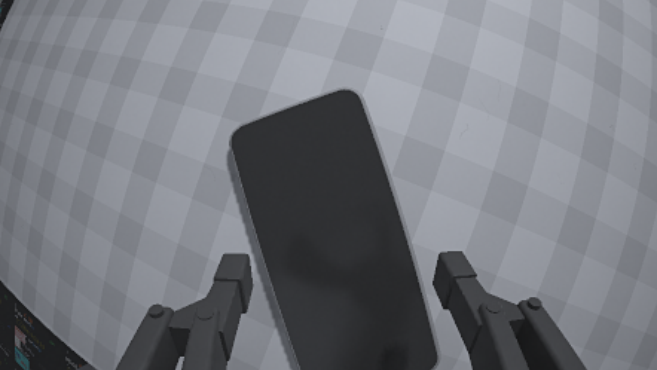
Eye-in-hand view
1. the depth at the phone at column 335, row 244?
Approx. 6.4in
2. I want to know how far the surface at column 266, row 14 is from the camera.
Approx. 7.3in
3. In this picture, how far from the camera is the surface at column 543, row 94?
Approx. 6.3in
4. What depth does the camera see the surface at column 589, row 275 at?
Approx. 5.9in
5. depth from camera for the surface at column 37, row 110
Approx. 8.2in
